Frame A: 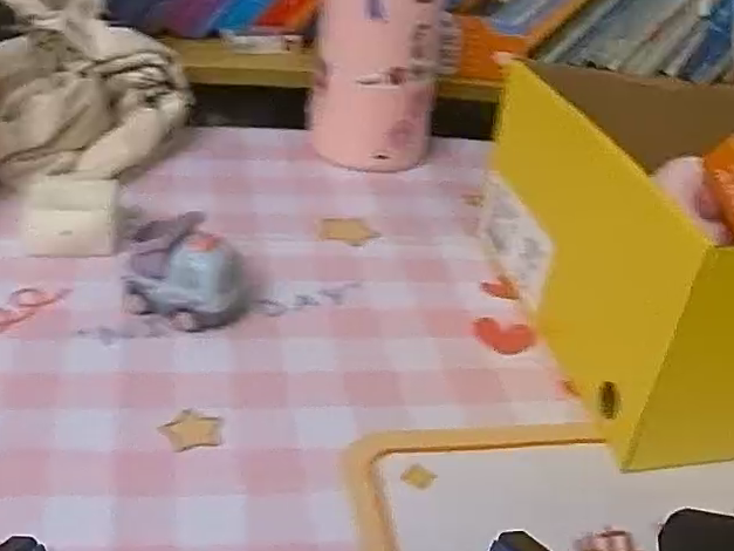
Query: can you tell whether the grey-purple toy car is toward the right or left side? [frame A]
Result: Left
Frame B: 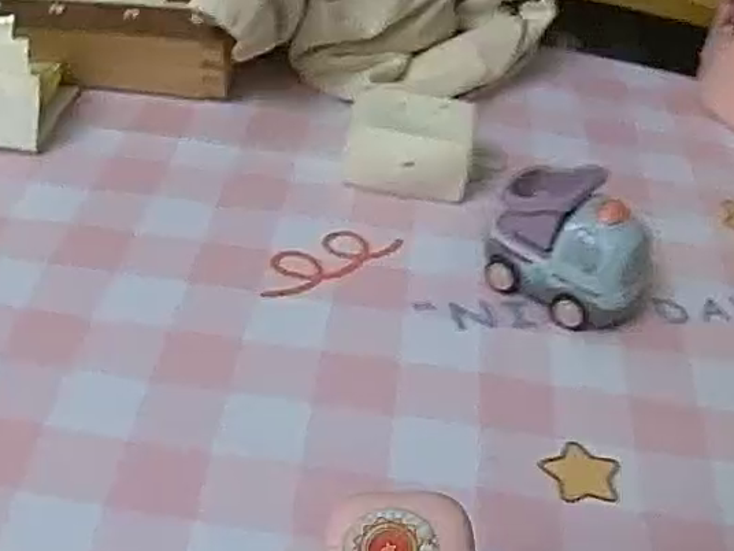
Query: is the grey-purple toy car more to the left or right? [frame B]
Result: Right
